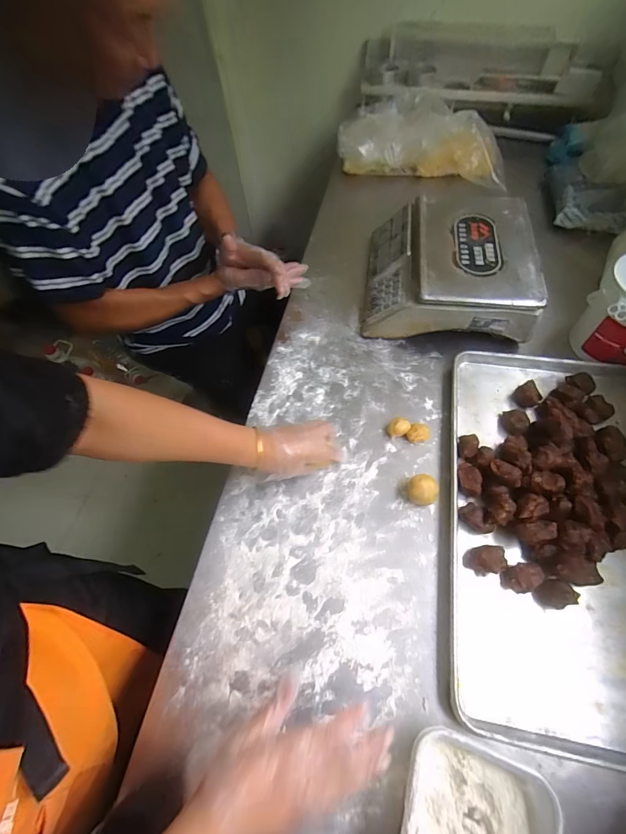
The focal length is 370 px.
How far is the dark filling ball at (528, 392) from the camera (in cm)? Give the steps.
Endpoints: (513, 403), (538, 389)
Real size: about 5.3 cm
Size in the image = sqrt((538 - 513)^2 + (403 - 389)^2) = 29 px
Depth = focal length * real size / size in the image = 370 * 5.3 / 29 = 67.6 cm
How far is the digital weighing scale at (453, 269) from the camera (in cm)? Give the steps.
Endpoints: (364, 285), (546, 285)
Real size: about 39.0 cm
Size in the image = 546 - 364 = 182 px
Depth = focal length * real size / size in the image = 370 * 39.0 / 182 = 79.3 cm
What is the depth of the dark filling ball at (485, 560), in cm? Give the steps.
Endpoints: (462, 561), (507, 561)
Real size: about 6.8 cm
Size in the image = 507 - 462 = 45 px
Depth = focal length * real size / size in the image = 370 * 6.8 / 45 = 55.9 cm
